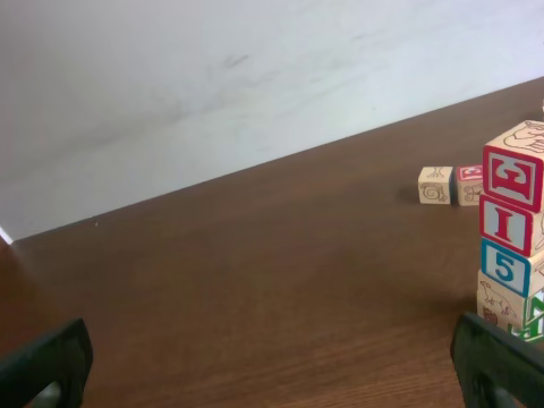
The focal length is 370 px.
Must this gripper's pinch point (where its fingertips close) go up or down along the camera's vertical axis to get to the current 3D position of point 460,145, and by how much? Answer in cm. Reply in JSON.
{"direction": "up", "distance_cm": 11.0}

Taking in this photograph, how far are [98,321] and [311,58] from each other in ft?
1.504

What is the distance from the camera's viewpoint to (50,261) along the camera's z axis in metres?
0.571

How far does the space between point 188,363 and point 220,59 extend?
43.0 cm

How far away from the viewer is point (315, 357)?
0.281 m

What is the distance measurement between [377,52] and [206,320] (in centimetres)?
45.7

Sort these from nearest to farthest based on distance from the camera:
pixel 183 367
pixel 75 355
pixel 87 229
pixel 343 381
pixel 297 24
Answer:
pixel 75 355 < pixel 343 381 < pixel 183 367 < pixel 297 24 < pixel 87 229

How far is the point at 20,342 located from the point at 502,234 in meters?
0.485

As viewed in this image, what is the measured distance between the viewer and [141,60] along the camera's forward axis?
21.79 inches

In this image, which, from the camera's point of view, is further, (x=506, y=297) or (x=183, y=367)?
(x=183, y=367)

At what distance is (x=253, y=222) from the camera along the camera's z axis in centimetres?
47.8

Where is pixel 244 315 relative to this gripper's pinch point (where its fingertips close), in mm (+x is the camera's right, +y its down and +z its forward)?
(-26, 70, 247)

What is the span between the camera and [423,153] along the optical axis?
491 mm

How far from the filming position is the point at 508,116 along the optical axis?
501 millimetres

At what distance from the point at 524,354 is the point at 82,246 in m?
0.617

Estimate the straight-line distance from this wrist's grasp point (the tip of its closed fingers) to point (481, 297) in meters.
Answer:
0.195

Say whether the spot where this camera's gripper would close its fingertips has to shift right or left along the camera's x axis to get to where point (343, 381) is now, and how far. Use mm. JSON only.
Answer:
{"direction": "right", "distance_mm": 51}

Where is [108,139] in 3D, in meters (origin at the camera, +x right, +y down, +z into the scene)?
(-0.271, -0.106, 0.608)

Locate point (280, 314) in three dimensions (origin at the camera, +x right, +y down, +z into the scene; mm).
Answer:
(8, 99, 330)

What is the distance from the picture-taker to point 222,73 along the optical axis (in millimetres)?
566

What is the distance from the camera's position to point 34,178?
635 millimetres

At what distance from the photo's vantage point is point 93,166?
24.73 inches

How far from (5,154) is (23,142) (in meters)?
0.042

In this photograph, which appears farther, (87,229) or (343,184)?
(87,229)

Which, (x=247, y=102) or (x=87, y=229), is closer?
(x=247, y=102)

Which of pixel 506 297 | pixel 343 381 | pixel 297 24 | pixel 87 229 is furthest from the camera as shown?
pixel 87 229

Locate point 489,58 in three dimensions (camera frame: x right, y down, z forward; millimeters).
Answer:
(338, -227, 565)
